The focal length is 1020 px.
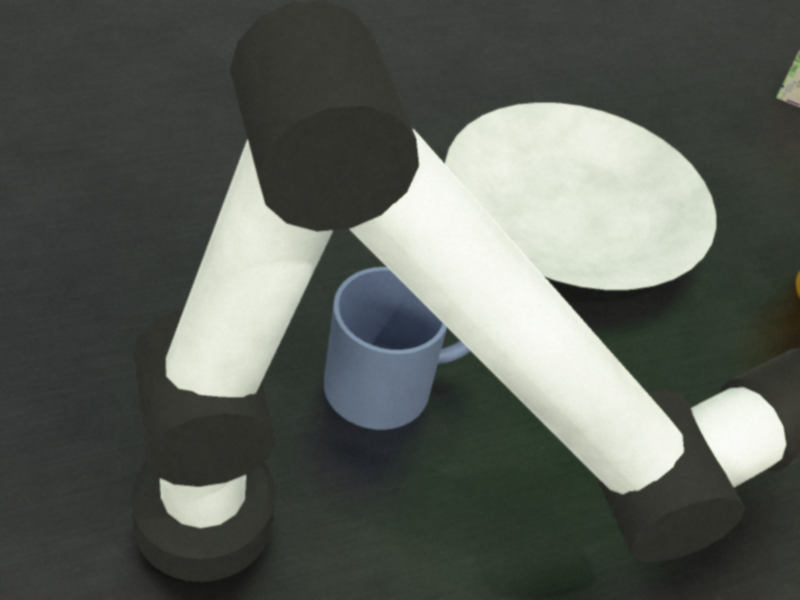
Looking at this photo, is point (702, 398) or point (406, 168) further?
point (702, 398)

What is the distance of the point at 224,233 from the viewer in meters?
0.433

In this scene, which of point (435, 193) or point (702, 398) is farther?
point (702, 398)

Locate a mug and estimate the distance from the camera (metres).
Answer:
[376,372], 0.631 metres

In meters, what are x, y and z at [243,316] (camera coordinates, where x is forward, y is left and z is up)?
(0.450, 0.069, -0.007)

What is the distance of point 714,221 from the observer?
826mm

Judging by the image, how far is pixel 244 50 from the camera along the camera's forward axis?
1.325 ft

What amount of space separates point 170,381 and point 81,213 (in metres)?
0.323

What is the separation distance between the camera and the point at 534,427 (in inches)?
27.30

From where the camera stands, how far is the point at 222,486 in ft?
1.795

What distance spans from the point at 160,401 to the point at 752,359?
46.5 centimetres

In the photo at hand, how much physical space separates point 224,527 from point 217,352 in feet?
0.493

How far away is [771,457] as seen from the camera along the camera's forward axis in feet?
1.822

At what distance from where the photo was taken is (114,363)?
682mm

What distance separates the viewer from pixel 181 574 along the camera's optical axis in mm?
578

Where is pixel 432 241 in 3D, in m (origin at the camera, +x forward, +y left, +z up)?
(0.418, -0.013, 0.024)

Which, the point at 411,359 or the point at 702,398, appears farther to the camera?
the point at 702,398

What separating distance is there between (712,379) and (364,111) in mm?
464
